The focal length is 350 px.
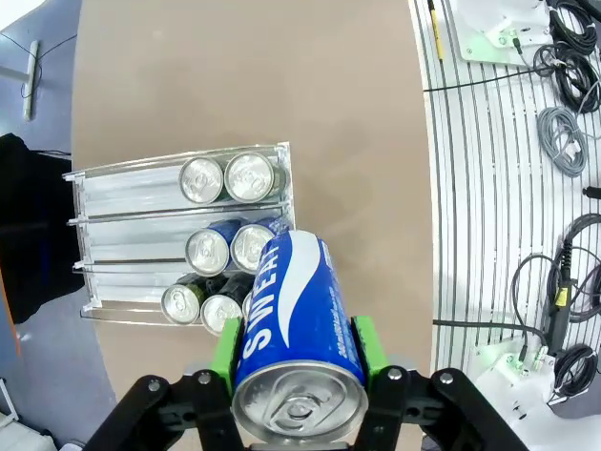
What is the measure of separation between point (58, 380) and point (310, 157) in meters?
2.19

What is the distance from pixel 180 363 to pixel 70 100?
5.263ft

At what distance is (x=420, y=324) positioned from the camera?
495 millimetres

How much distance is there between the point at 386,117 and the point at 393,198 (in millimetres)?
117

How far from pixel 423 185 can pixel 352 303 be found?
203mm

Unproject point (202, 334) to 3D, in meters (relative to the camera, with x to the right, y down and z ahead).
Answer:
(-0.160, 0.177, 0.525)

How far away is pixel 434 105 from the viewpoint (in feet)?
1.90

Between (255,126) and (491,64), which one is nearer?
(255,126)

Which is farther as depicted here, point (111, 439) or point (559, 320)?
point (559, 320)

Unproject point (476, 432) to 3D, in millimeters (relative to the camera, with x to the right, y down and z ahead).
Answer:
(49, 57, 73)

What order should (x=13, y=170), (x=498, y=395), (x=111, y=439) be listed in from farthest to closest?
(x=498, y=395) → (x=13, y=170) → (x=111, y=439)

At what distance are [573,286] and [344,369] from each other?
76.6 cm

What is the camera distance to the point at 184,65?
475 millimetres

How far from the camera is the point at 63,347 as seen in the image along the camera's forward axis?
5.175 ft

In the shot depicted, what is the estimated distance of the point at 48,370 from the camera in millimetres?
1615

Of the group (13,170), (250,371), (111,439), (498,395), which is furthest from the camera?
(498,395)

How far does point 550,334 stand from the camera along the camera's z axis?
22.32 inches

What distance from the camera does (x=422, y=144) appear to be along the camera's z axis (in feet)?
1.52

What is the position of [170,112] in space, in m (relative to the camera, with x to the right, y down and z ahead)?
(-0.202, -0.176, 0.486)

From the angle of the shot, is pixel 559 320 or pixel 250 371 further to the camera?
pixel 559 320

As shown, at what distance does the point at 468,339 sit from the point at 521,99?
1.655 ft

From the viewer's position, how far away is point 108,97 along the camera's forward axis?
0.49 m

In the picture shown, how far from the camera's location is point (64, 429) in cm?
166.6
